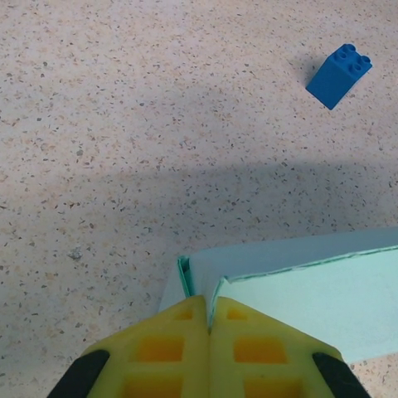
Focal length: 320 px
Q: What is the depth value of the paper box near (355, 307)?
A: Close to 0.125 metres.
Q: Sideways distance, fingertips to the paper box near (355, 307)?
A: Just about 0.057 metres right.
